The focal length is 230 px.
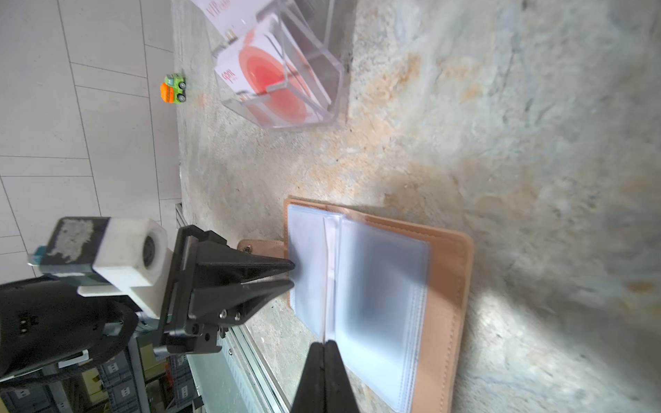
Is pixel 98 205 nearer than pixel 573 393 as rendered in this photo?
No

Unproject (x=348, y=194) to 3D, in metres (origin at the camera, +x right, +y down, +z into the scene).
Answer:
(0.012, -0.007, 0.164)

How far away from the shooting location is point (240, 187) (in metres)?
0.305

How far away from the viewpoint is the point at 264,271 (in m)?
0.216

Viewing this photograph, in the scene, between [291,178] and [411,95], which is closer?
[411,95]

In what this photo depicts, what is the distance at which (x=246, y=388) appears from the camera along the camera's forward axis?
0.343 m

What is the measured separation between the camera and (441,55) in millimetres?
114

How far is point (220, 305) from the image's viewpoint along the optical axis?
0.621ft

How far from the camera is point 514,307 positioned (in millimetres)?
101

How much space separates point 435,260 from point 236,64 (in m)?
0.172

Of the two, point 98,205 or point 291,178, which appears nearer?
point 291,178

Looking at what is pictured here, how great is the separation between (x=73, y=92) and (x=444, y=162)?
28.16 inches

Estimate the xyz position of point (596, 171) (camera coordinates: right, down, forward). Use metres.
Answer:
(0.088, -0.011, 0.082)

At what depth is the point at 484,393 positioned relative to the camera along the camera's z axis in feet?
0.365

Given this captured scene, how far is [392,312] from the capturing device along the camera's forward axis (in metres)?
0.131

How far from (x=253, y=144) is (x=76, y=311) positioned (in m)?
0.203

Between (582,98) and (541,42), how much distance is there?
23 millimetres

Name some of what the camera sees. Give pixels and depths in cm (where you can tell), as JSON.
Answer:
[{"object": "red-circled card", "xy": [271, 81]}, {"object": "card holder", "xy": [447, 271], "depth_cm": 11.0}, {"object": "clear acrylic card stand", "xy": [330, 81]}]
